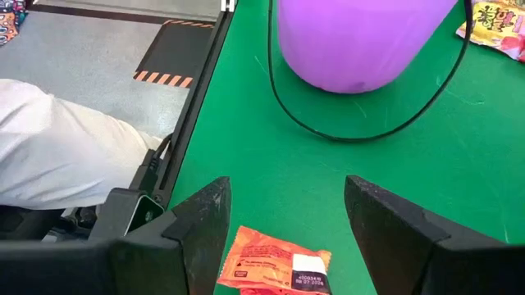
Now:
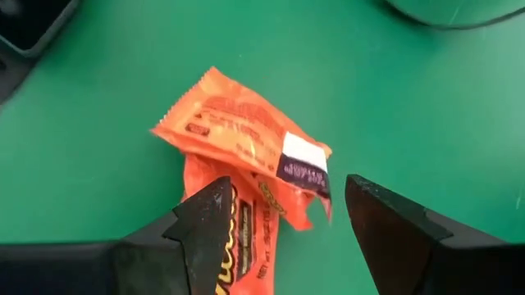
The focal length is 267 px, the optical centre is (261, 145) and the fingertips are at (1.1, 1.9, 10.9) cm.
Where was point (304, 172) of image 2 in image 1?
[308, 279]
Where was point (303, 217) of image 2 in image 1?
out of view
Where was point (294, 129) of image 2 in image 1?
[299, 250]
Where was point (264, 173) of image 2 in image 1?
[284, 288]
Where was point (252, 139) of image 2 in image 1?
[272, 269]
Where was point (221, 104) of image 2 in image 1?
[250, 251]
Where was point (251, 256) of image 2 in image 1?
out of view
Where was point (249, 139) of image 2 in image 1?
[270, 270]
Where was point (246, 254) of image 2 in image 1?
out of view
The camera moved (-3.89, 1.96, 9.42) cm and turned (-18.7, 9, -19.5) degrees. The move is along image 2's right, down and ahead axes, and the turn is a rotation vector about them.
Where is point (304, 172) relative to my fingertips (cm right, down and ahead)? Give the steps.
Same point in image 1: (308, 279)
Lens distortion: small
Corrected for the turn = (308, 279) rotated by (18.7, -9, 19.5) degrees = (235, 184)
Parallax in x = 235 - 304 = -69 px
Pixels from centre = 235 - 261 = -26 px
Depth = (focal length × move right - pixels from centre × move ahead) / parallax = (267 × (-3.89) - (-26) × 9.42) / (-69) = (-1038.63 - (-244.92)) / (-69) = -793.71 / (-69) = 11.5 cm
Right of the camera = (x - centre x) × depth / focal length = (304 - 261) × 11.5 / 267 = 1.9 cm
Down from the camera = (y - centre y) × depth / focal length = (172 - 145) × 11.5 / 267 = 1.2 cm
Offset = (right, down, depth) - fingertips = (1.9, 1.2, 11.5) - (1.1, 1.9, 10.9) = (0.8, -0.7, 0.6) cm
If I closed now, would that point be between the fingertips? maybe
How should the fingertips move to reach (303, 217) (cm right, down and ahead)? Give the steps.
Same point in image 1: out of view, so can't triangulate
Depth by eye ≈ 12.1 cm
Right of the camera = (x - centre x) × depth / focal length = (303 - 261) × 12.1 / 267 = 1.9 cm
Down from the camera = (y - centre y) × depth / focal length = (217 - 145) × 12.1 / 267 = 3.3 cm
Offset = (right, down, depth) - fingertips = (1.9, 3.3, 12.1) - (1.1, 1.9, 10.9) = (0.8, 1.4, 1.2) cm
If I closed now, would that point be between the fingertips? maybe
